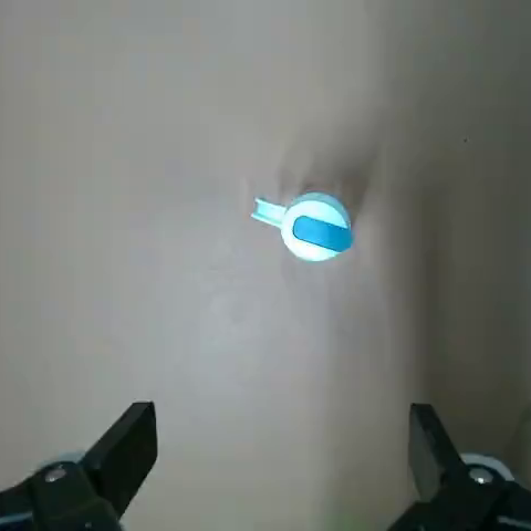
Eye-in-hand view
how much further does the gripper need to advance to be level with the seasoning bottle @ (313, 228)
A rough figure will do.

roughly 23 cm

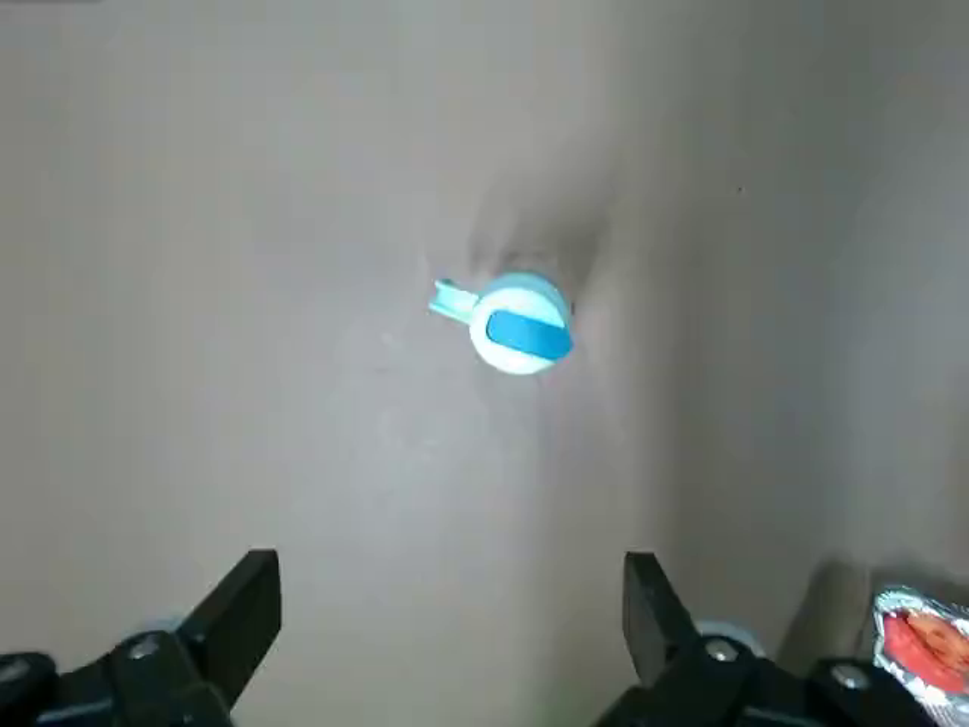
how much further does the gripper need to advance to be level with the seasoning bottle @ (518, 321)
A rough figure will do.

roughly 21 cm

